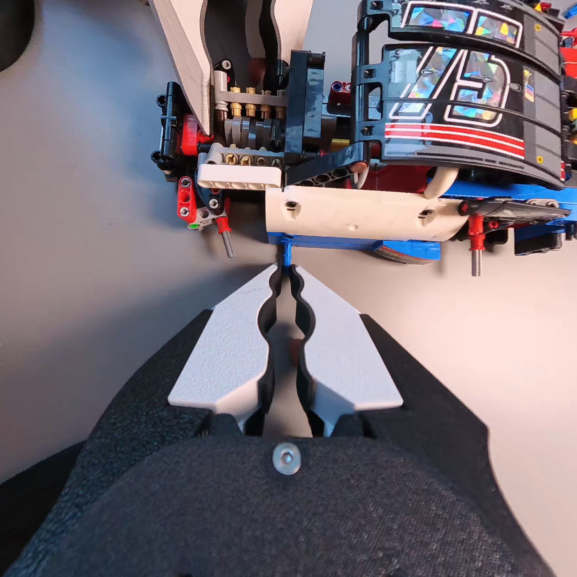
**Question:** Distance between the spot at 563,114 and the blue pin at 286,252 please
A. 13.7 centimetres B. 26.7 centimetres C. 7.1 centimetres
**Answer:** A

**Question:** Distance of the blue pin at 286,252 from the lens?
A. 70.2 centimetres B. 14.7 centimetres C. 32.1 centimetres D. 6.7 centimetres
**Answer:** B

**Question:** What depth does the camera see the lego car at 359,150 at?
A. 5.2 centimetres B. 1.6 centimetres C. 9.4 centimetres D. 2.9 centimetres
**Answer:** C

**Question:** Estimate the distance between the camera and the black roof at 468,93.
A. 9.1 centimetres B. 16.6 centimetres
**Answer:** A

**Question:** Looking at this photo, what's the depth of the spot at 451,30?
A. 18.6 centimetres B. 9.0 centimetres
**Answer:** B

